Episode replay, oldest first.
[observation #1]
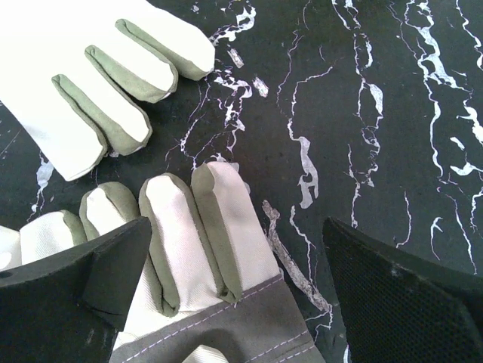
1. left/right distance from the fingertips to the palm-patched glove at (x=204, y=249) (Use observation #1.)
Approximately 0.8 inches left.
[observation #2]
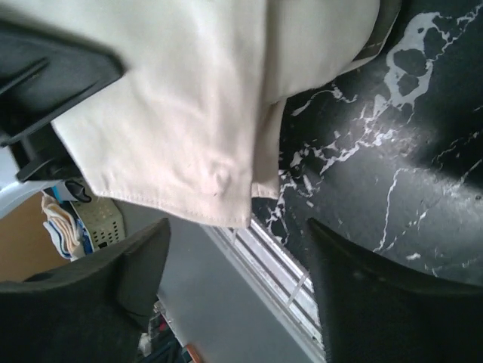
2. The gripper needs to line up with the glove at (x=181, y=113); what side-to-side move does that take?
I'd say 1.2 inches left.
